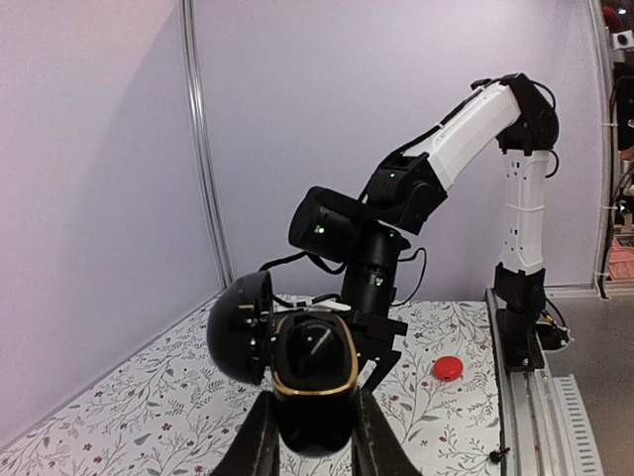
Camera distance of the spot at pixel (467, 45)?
59.9 centimetres
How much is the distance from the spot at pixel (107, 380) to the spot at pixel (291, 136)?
69.4 centimetres
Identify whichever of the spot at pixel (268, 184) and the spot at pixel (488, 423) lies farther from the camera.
The spot at pixel (268, 184)
